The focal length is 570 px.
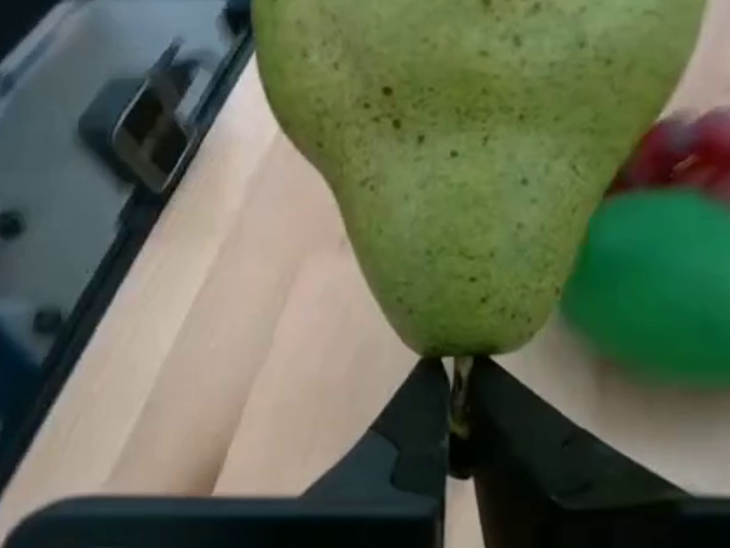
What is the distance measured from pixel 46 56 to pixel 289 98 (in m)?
2.31

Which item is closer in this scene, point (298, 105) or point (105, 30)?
point (298, 105)

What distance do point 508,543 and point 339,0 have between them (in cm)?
8.0

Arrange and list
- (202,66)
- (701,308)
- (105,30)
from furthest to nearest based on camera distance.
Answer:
(105,30) → (202,66) → (701,308)

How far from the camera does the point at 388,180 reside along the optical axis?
0.09m

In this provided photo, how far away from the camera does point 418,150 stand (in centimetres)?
8.9

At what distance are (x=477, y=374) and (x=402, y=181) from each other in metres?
0.03

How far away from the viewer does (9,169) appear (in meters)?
1.70

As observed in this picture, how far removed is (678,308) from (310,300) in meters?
0.15

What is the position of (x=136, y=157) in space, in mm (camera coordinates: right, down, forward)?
(-116, -59, 293)

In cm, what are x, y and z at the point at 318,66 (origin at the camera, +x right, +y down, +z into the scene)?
(-0.7, -3.3, 9.0)

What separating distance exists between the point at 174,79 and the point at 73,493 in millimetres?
221

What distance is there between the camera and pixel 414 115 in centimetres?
8.7

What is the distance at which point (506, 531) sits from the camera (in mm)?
71

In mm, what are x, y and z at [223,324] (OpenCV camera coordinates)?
(-65, 23, 262)

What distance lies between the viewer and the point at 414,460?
65 mm

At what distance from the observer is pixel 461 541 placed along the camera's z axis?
191 mm

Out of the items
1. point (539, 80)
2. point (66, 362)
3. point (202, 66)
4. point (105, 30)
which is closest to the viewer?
point (539, 80)

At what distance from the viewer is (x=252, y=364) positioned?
24.7 cm

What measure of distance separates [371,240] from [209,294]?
19.2cm

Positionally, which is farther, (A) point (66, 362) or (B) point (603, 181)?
(A) point (66, 362)

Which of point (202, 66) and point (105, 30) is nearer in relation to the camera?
point (202, 66)

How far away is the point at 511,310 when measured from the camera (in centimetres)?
9.3
